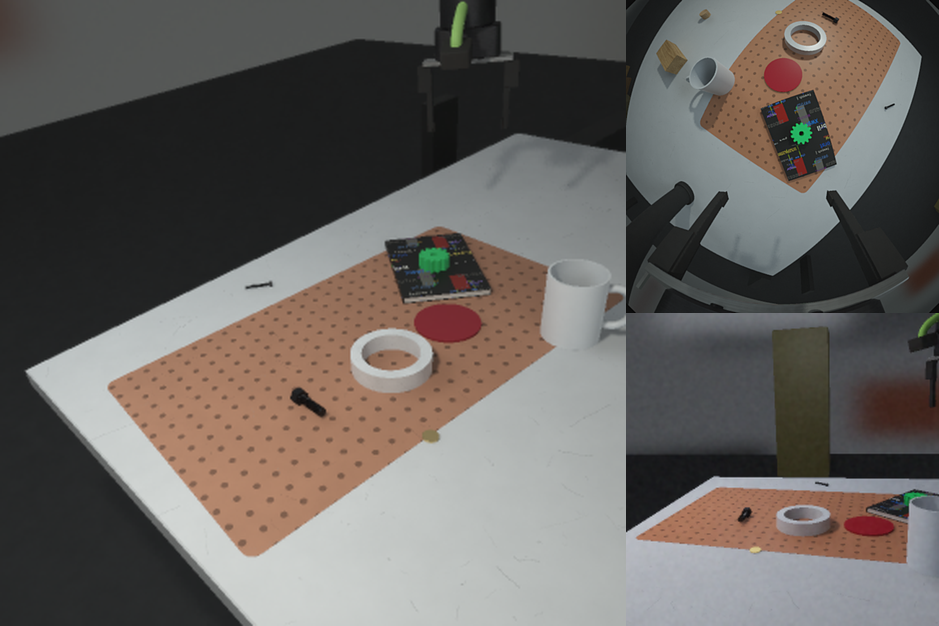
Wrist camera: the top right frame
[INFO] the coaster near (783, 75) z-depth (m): 0.28
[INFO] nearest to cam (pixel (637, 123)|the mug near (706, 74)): mug near (706, 74)
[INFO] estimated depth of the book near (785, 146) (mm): 316
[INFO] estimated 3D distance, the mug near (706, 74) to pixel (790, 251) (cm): 65
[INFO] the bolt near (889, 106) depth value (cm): 28
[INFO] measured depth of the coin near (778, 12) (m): 0.22
